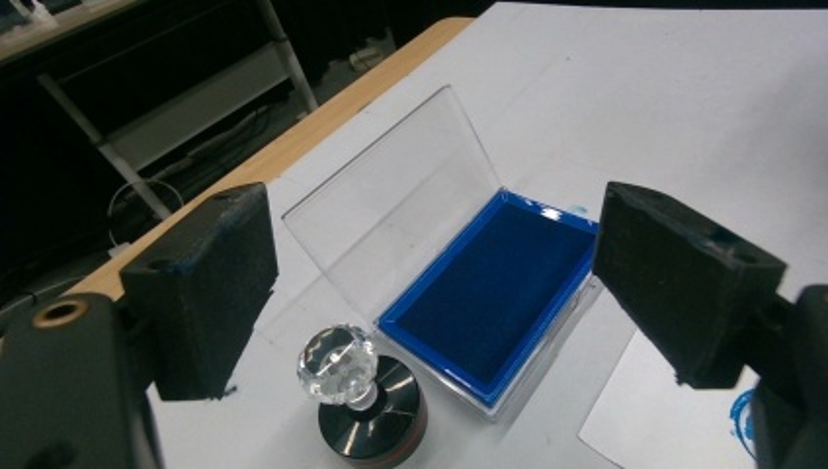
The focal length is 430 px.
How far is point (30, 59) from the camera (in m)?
0.937
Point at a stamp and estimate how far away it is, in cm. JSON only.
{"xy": [356, 389], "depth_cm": 17.3}
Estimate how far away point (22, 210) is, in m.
1.312
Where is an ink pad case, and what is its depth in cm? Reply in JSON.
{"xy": [495, 294], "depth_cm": 24.6}
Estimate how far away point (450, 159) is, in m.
0.280
